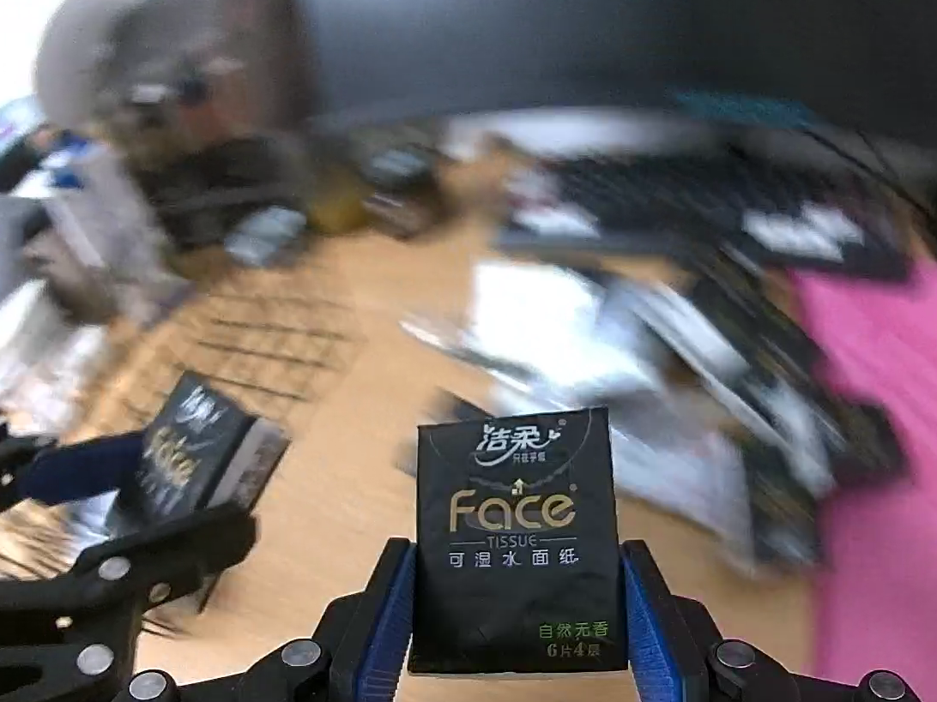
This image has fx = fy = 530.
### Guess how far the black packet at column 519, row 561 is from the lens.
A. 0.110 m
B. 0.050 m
A

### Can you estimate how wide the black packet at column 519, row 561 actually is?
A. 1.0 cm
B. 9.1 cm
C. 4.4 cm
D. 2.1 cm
C

